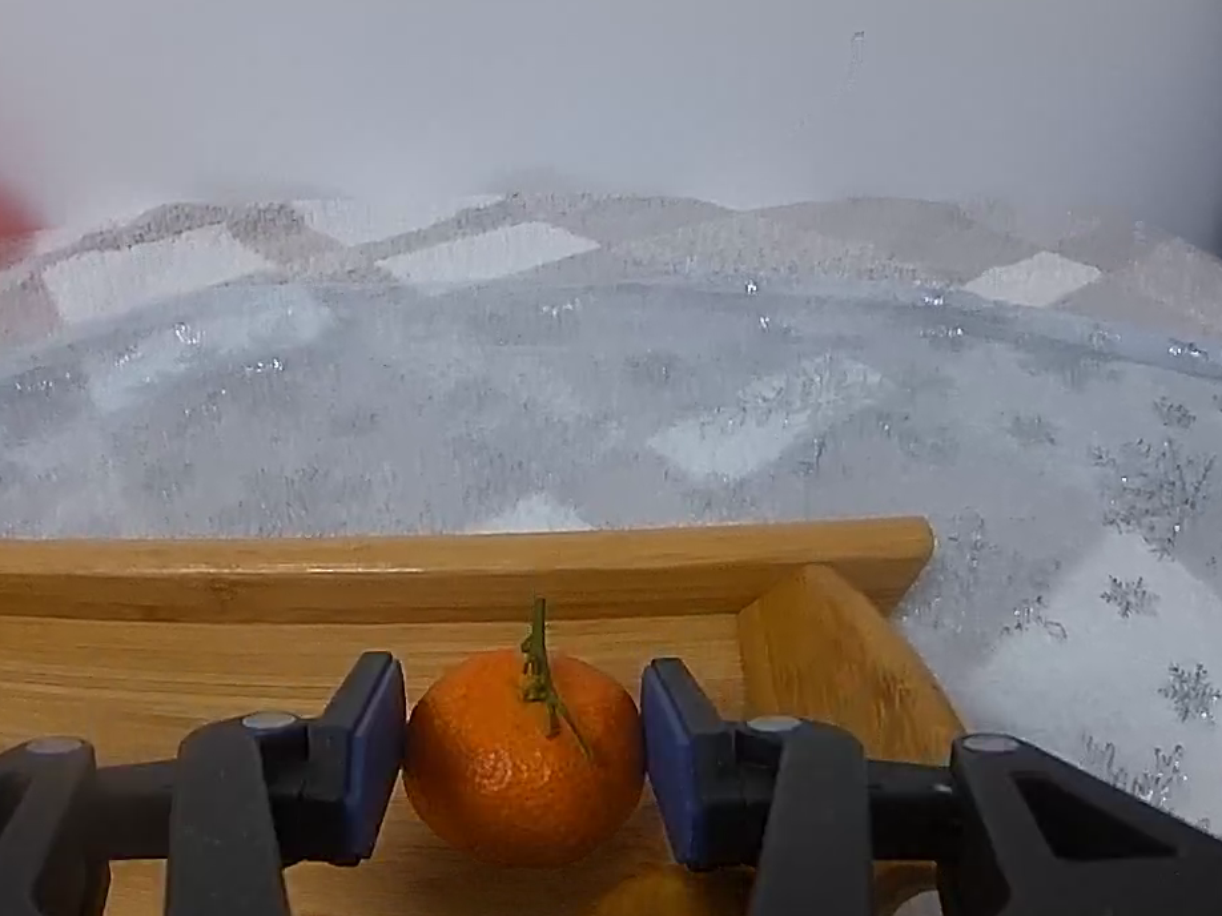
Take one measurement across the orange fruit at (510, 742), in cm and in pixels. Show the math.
Real size ≈ 3.3 cm
Endpoints: (445, 674), (605, 840)
Size in the image = √((605 - 445)² + (840 - 674)²) = 231 px
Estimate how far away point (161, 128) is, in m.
0.493
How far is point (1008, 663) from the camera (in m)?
0.204
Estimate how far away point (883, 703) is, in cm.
16.2
